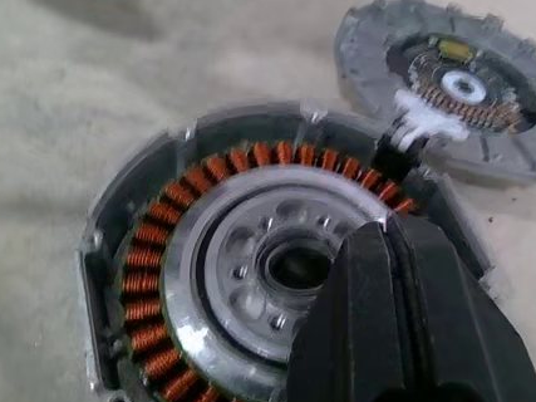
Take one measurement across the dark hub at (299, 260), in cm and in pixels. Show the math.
Real span ≈ 1.1 cm
Opposite edges: (299, 244), (299, 290)
Span in pixels = 290 - 244 = 46 px
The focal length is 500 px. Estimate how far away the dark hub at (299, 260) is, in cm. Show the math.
Depth = focal length * real span / span in pixels = 500 * 1.1 / 46 = 12.0 cm
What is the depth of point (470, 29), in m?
0.192
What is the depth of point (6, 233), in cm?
12.7
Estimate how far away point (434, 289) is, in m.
0.069
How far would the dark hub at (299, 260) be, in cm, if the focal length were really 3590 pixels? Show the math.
Depth = focal length * real span / span in pixels = 3590 * 1.1 / 46 = 85.8 cm
